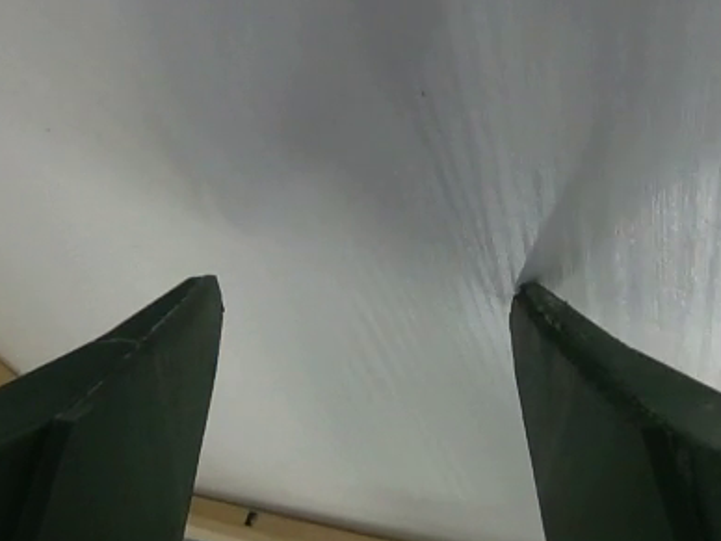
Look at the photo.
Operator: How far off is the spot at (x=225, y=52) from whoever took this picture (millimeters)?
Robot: 121mm
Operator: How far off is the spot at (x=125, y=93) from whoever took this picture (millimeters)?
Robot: 137mm
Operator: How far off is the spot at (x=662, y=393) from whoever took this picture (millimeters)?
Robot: 90mm
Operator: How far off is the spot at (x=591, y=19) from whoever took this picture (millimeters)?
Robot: 95mm
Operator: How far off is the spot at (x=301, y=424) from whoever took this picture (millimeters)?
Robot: 242mm
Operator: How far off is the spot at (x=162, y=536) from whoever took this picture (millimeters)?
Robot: 117mm
